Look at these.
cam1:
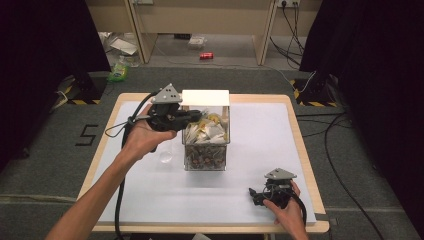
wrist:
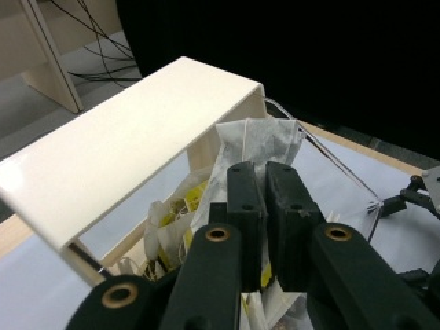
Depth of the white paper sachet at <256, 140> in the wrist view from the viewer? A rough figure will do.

5 inches.

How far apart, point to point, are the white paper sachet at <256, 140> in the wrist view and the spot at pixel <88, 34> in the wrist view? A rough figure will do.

67 inches.

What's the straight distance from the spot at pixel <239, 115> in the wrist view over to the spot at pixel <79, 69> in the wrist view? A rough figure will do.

82 inches.

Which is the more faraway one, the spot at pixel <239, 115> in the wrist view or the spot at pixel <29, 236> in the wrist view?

The spot at pixel <29, 236> in the wrist view.

